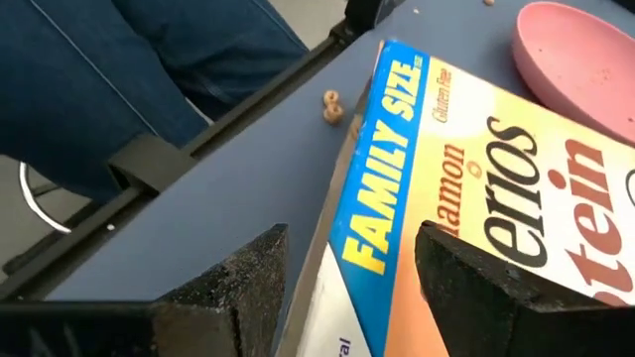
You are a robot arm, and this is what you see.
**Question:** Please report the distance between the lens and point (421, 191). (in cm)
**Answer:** 12.7 cm

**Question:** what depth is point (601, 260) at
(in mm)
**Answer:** 137 mm

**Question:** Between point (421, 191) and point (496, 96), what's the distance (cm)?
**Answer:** 8.8 cm

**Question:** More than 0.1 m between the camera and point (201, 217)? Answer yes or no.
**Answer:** yes

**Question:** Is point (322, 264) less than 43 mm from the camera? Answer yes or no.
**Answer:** no

